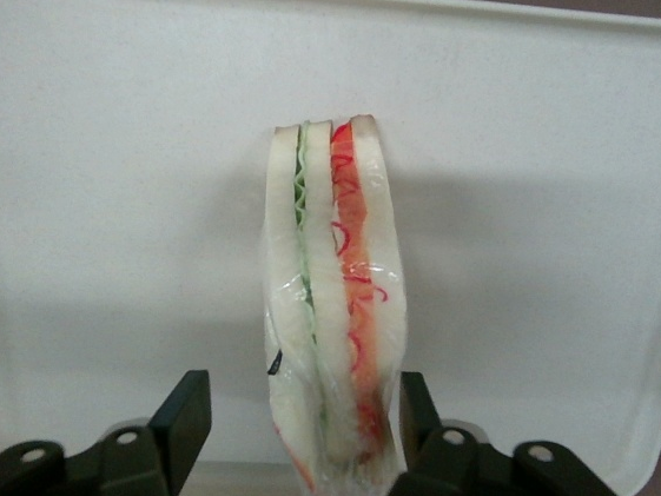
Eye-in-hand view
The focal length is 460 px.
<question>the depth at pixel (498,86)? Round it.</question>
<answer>8 inches</answer>
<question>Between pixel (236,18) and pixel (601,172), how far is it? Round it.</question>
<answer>7 inches</answer>
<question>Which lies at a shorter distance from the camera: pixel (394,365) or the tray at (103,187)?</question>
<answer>pixel (394,365)</answer>
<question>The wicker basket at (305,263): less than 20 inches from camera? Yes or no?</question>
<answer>no wicker basket in this image</answer>
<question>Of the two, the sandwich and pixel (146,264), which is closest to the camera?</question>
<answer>the sandwich</answer>
